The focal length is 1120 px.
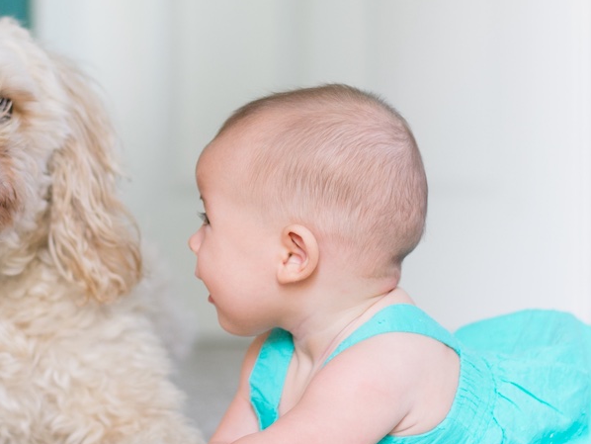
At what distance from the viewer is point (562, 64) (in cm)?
344

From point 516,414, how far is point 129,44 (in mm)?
2426

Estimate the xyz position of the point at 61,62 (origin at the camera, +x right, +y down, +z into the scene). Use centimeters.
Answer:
(-33, -22, 156)

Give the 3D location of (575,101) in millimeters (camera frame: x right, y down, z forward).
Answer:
(860, -370, 3443)

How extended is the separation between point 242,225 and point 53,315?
0.41 meters

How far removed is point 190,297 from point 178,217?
250 mm

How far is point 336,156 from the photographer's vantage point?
112cm

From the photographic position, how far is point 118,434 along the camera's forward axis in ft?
4.63

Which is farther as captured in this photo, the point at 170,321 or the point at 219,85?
the point at 219,85

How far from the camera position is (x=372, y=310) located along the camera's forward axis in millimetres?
1170

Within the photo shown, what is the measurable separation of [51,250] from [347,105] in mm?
509

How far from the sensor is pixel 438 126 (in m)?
3.42

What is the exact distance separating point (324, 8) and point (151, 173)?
2.39 ft

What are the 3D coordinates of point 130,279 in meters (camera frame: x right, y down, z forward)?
(-0.22, 0.08, 1.50)

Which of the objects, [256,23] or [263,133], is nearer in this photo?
[263,133]

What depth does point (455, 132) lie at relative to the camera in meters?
3.43

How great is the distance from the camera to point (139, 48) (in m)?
3.38

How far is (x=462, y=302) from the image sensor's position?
3430 millimetres

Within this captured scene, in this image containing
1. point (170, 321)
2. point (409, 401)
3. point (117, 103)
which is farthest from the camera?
point (117, 103)

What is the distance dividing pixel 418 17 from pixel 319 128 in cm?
236

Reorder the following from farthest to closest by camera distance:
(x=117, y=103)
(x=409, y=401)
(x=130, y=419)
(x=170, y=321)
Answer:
(x=117, y=103) → (x=170, y=321) → (x=130, y=419) → (x=409, y=401)

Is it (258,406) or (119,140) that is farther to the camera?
(119,140)

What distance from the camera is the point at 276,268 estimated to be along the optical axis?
115 centimetres
